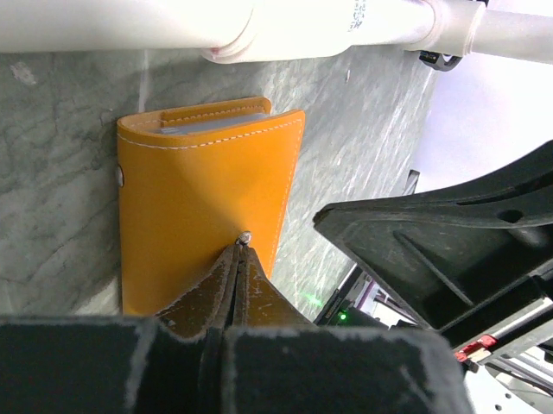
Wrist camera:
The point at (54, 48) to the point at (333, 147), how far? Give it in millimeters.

207

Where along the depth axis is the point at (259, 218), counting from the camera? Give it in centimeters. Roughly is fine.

15

